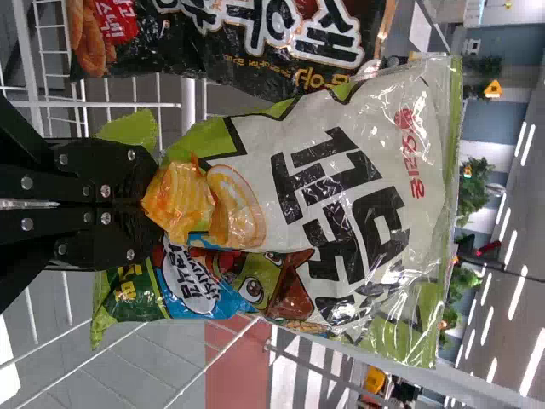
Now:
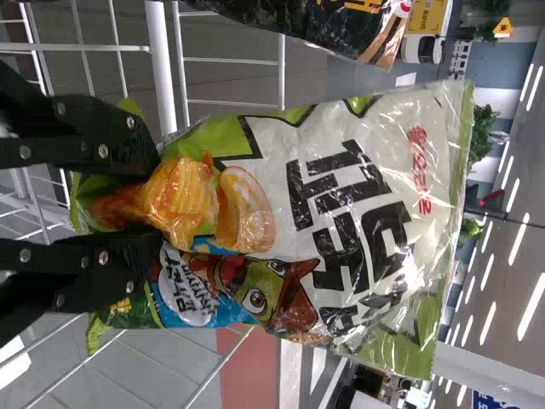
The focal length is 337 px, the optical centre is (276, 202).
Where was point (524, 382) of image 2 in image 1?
[462, 382]
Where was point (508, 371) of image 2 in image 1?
[451, 375]
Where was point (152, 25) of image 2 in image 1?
[183, 87]
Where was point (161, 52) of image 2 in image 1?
[187, 107]
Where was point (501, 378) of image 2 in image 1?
[445, 379]
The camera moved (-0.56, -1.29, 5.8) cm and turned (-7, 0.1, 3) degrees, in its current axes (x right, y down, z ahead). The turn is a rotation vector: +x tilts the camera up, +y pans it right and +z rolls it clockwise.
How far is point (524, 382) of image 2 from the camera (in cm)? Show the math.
Same point in image 1: (462, 382)
Lens distortion: small
Corrected for the turn = (462, 382) rotated by (7, -0.1, -3) degrees = (459, 323)
Disparity in x = 459 - 524 = -65 px
Pixels from centre = 459 - 276 = 183 px
Depth = (focal length · move right - pixels from centre · move ahead) / disparity = (337 · (-0.56) - 183 · 5.8) / (-65) = (-188.72 - 1061.4) / (-65) = -1250.12 / (-65) = 19.2 cm
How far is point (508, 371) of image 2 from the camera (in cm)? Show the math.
Same point in image 1: (451, 375)
Lens distortion: small
Corrected for the turn = (451, 375) rotated by (7, -0.1, -3) degrees = (449, 317)
Disparity in x = 449 - 508 = -59 px
Pixels from centre = 449 - 276 = 173 px
Depth = (focal length · move right - pixels from centre · move ahead) / disparity = (337 · (-0.56) - 173 · 5.8) / (-59) = (-188.72 - 1003.4) / (-59) = -1192.12 / (-59) = 20.2 cm
